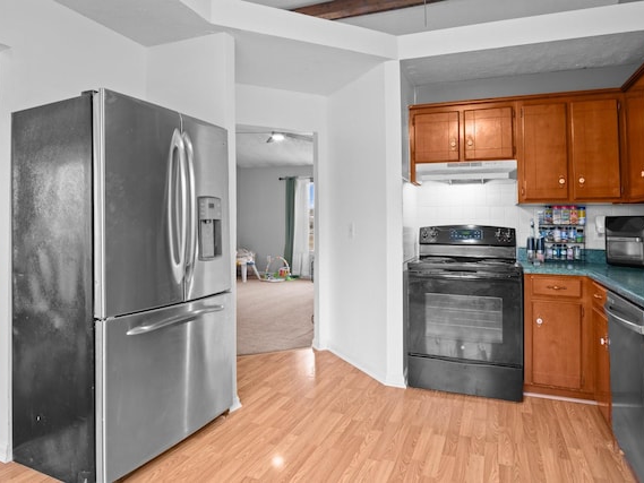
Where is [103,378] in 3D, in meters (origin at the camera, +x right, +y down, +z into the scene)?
(-0.96, 0.60, 1.80)

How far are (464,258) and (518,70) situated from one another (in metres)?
1.55

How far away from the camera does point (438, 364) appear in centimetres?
303

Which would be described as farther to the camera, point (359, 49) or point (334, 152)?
point (334, 152)

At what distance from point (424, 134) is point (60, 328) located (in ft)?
9.34

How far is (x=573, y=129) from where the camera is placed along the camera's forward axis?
3.10 m

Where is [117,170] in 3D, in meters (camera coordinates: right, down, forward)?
(-0.93, -0.32, 1.87)

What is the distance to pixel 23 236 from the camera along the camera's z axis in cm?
205

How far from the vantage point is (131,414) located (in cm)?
193

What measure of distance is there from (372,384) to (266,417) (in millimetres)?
941

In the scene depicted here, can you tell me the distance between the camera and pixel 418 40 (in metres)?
3.06

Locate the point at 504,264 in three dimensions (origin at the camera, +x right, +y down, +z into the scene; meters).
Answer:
(1.31, 0.16, 3.02)

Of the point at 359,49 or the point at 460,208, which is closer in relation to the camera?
the point at 359,49

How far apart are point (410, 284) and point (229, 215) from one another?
4.69 feet

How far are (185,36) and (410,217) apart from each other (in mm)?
2151

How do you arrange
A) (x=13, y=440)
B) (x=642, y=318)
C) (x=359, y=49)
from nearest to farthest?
(x=642, y=318) → (x=13, y=440) → (x=359, y=49)

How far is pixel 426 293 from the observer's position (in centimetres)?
307

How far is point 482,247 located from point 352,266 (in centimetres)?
109

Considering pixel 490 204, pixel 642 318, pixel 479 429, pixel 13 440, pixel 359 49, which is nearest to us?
pixel 642 318

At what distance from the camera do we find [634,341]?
1.82 meters

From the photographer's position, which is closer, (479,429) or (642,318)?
(642,318)

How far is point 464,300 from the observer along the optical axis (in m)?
2.97

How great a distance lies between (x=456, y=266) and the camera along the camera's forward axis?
3.00 meters
